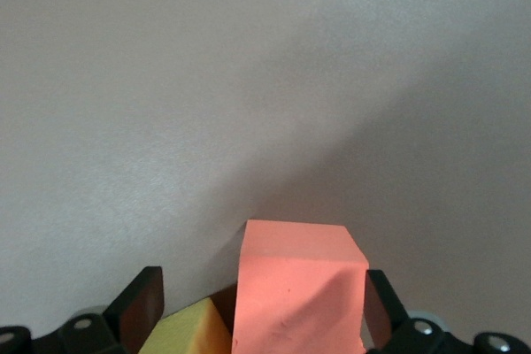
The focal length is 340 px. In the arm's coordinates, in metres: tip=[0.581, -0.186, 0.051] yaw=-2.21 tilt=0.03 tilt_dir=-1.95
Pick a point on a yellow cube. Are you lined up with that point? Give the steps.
Yellow cube: at (180, 339)
Going straight down, the gripper lands at: (264, 287)
Offset right in the picture ≈ -0.046 m
Offset up in the picture ≈ -0.038 m
Picture right, in the arm's axes = (cos(yaw), sin(yaw)) = (cos(-2.21), sin(-2.21)) = (-0.597, -0.803)
Picture up, in the arm's axes = (-sin(yaw), cos(yaw)) = (0.803, -0.597)
Move = offset right * picture right + offset up * picture up = -0.046 * (-0.597, -0.803) + (-0.038) * (0.803, -0.597) = (-0.003, 0.060) m
Goal = tip + move = (0.581, -0.186) + (-0.003, 0.060) = (0.578, -0.126) m
Length of the move = sqrt((-0.003)^2 + 0.060^2) = 0.060 m
Lined up (within 0.02 m)? 0.060 >= 0.02, so no
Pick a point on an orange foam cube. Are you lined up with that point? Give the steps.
Orange foam cube: at (296, 295)
Going straight down, the gripper lands at: (264, 287)
Offset right in the picture ≈ 0.016 m
Offset up in the picture ≈ -0.003 m
Picture right, in the arm's axes = (cos(yaw), sin(yaw)) = (cos(-2.21), sin(-2.21)) = (-0.597, -0.803)
Picture up, in the arm's axes = (-sin(yaw), cos(yaw)) = (0.803, -0.597)
Move = offset right * picture right + offset up * picture up = 0.016 * (-0.597, -0.803) + (-0.003) * (0.803, -0.597) = (-0.012, -0.011) m
Goal = tip + move = (0.581, -0.186) + (-0.012, -0.011) = (0.569, -0.197) m
Length of the move = sqrt((-0.012)^2 + (-0.011)^2) = 0.016 m
Lined up (within 0.02 m)? 0.016 < 0.02, so yes
